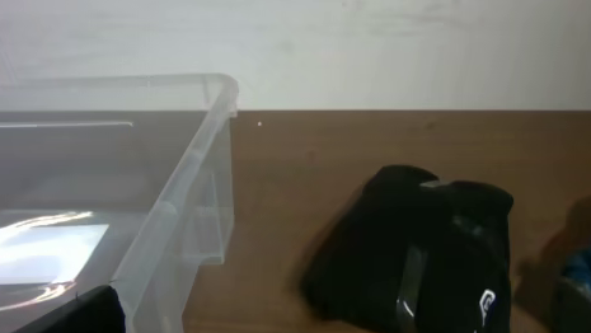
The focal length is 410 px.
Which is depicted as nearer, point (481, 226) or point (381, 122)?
point (481, 226)

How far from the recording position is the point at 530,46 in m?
0.558

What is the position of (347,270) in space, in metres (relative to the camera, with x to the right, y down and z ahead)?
(0.037, 0.073, 0.289)

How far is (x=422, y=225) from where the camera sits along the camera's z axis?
0.980 feet

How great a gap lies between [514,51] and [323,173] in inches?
13.30

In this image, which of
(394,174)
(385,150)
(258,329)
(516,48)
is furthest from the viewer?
(516,48)

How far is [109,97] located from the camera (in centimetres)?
36.4

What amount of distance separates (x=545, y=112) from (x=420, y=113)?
19.0 centimetres

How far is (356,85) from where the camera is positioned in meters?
0.610

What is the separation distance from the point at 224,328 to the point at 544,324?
25.2 cm

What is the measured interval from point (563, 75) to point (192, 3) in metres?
0.542

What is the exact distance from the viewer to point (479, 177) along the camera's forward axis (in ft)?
1.486

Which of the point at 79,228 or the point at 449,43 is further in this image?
the point at 449,43

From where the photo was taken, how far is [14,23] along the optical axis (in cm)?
61.0

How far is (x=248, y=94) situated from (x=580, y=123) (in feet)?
1.582

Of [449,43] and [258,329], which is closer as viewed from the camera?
[258,329]

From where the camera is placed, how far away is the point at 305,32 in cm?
57.7

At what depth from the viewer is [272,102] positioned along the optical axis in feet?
2.085

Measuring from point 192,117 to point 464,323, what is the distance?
26.7 centimetres

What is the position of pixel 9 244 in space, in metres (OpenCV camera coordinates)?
(-0.255, 0.070, 0.382)

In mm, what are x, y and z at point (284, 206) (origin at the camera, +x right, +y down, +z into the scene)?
(-11, 41, 425)

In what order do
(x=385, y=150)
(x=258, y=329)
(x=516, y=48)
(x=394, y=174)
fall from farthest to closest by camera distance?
(x=516, y=48), (x=385, y=150), (x=394, y=174), (x=258, y=329)

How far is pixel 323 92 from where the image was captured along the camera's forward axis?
0.620 meters
